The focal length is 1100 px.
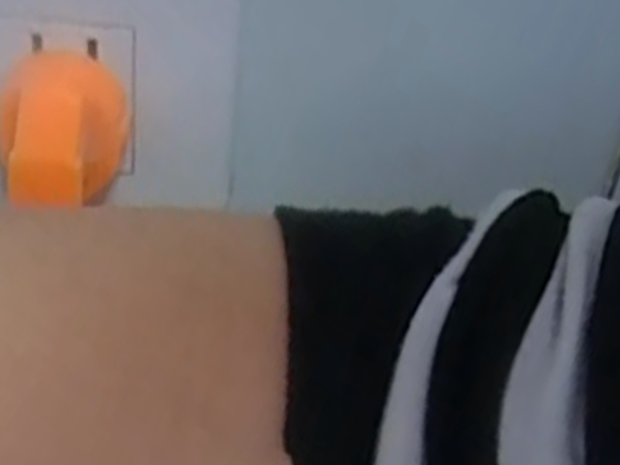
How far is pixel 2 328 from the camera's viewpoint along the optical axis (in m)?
0.183

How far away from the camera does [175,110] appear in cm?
27.3

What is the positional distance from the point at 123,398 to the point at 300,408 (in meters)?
0.030

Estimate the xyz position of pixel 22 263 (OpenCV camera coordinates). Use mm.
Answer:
(-49, 5, 188)

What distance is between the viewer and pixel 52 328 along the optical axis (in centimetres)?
18.2

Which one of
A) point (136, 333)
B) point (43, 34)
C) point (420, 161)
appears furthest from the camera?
point (420, 161)

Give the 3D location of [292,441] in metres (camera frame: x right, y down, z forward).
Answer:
(-0.003, 0.036, 0.184)

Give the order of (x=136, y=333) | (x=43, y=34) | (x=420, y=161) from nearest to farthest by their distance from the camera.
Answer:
1. (x=136, y=333)
2. (x=43, y=34)
3. (x=420, y=161)

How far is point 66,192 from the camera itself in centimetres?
25.2

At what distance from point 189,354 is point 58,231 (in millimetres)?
35

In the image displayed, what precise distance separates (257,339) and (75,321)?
3.1 centimetres

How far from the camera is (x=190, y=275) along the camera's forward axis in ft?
0.609

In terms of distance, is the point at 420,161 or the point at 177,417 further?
the point at 420,161

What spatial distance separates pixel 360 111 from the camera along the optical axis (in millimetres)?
301

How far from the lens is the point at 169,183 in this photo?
28.3cm

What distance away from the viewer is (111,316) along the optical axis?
0.182m

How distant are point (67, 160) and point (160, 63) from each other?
3.4 centimetres

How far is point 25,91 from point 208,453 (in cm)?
10.6

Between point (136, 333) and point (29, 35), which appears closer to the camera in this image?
point (136, 333)

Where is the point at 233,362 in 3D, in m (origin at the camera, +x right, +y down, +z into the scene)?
(-0.013, 0.022, 0.181)

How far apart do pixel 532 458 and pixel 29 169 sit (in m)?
0.137

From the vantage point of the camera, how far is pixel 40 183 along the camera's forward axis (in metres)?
0.251

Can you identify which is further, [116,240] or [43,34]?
[43,34]
